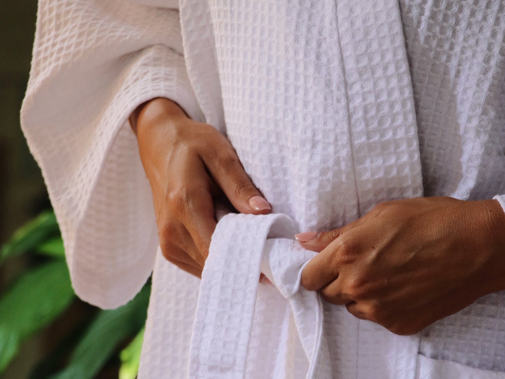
[INFO] pixel (368,37) z-depth: 56.5 cm
[INFO] the wide sleeve cuff at (111,181) to the green plant leaf at (90,358) straight line: 50.1 cm
[INFO] Euclidean pixel (171,234)–pixel (368,37): 13.9 cm
[INFO] the wide sleeve cuff at (111,181) z distance from camera: 70.4 cm
